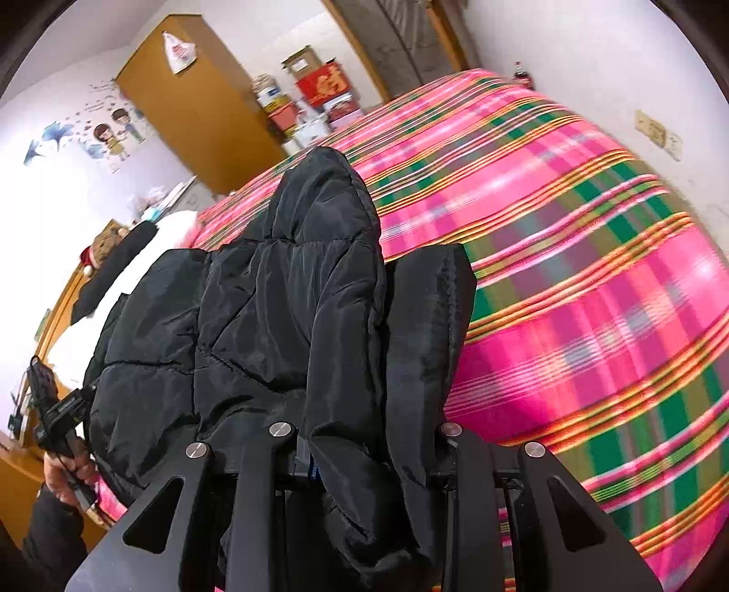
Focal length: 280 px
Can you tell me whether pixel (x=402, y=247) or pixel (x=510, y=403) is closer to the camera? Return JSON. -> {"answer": "pixel (x=510, y=403)"}
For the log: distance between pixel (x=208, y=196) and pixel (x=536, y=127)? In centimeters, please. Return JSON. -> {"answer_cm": 187.2}
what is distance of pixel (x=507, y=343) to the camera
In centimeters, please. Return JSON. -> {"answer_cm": 25.1}
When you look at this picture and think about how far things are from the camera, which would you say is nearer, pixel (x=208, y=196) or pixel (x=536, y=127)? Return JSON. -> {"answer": "pixel (x=536, y=127)"}
